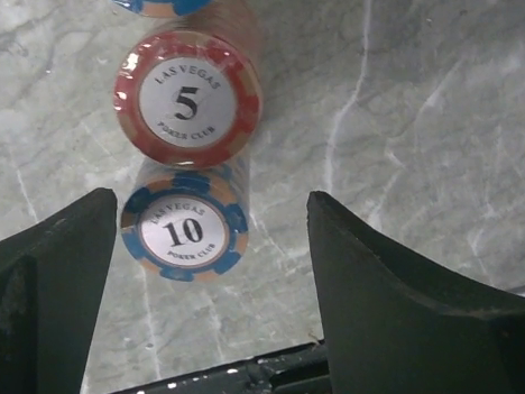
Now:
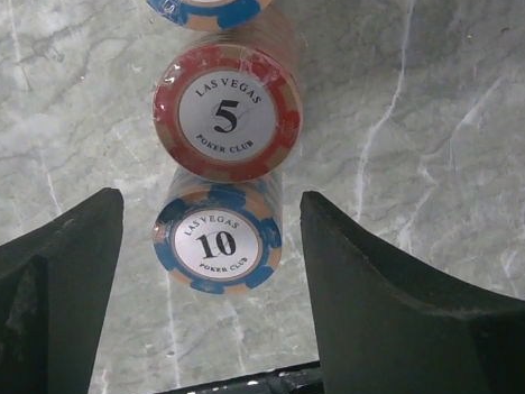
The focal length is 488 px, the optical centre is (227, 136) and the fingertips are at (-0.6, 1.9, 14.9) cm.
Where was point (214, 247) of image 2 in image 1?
[182, 234]
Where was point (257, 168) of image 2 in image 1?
[219, 154]
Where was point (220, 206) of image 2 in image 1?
[185, 193]
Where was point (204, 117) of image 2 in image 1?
[165, 104]
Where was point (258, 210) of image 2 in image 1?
[223, 196]
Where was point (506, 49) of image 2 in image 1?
[465, 32]
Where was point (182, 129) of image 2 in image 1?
[143, 117]
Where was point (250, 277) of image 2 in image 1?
[219, 263]
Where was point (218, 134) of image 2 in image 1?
[179, 121]
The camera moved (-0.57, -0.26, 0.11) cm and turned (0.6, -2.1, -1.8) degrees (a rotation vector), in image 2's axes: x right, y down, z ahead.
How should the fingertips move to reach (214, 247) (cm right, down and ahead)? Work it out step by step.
Same point in image 1: (182, 234)
Lens distortion: small, but there's too little parallax to triangulate reliably
Depth ≈ 15.0 cm
Right of the camera = (x - centre x) · depth / focal length = (214 - 227) · 15.0 / 488 = -0.4 cm
Down from the camera = (y - centre y) · depth / focal length = (247 - 136) · 15.0 / 488 = 3.4 cm
From the fingertips = (right, down, depth) - fingertips = (-0.4, 3.4, 15.0) - (-0.6, 1.9, 14.9) = (0.2, 1.5, 0.1) cm
Is that point where the fingertips would close? maybe
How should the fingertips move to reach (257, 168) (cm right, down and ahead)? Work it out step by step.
Same point in image 1: (219, 154)
Lens distortion: small
With the camera's turn undone = (219, 154) rotated by (-0.6, 2.1, 1.8) degrees = (236, 159)
Shift in x = 236 - 257 = -21 px
Pixels from centre = 236 - 227 = 9 px
Depth = (focal length · move right - pixels from centre · move ahead) / shift = (488 · (-0.57) - 9 · 0.11) / (-21) = (-278.16 - 0.99) / (-21) = -279.15 / (-21) = 13.3 cm
Right of the camera = (x - centre x) · depth / focal length = (257 - 227) · 13.3 / 488 = 0.8 cm
Down from the camera = (y - centre y) · depth / focal length = (168 - 136) · 13.3 / 488 = 0.9 cm
From the fingertips = (right, down, depth) - fingertips = (0.8, 0.9, 13.3) - (-0.6, 1.9, 14.9) = (1.4, -1.0, -1.6) cm
Is that point where the fingertips would close? no
